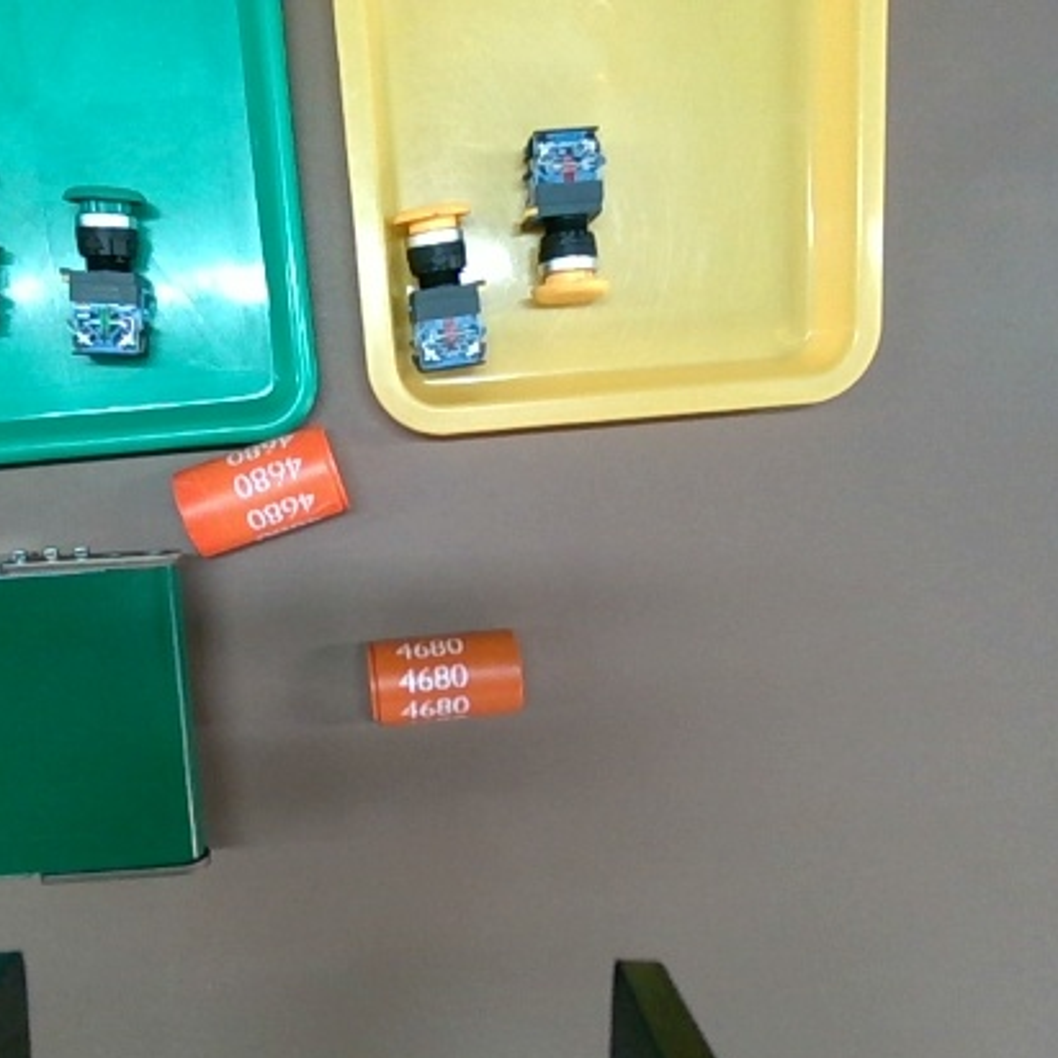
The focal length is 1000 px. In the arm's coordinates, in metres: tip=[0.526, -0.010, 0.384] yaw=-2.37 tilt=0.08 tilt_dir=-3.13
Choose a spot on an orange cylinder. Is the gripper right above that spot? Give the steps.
Orange cylinder: at (467, 675)
Going straight down, the gripper lands at: (326, 610)
Offset right in the picture ≈ 0.073 m
Offset up in the picture ≈ -0.030 m
Picture right, in the arm's axes = (cos(yaw), sin(yaw)) = (cos(-2.37), sin(-2.37)) = (-0.717, -0.697)
Picture up, in the arm's axes = (-sin(yaw), cos(yaw)) = (0.697, -0.717)
Move = offset right × picture right + offset up × picture up = 0.073 × (-0.717, -0.697) + (-0.030) × (0.697, -0.717) = (-0.073, -0.029) m
Goal = tip + move = (0.526, -0.010) + (-0.073, -0.029) = (0.453, -0.039) m
Distance to move = √((-0.073)² + (-0.029)²) = 0.079 m
Lined up (within 0.02 m)? 0.079 ≥ 0.02, so no
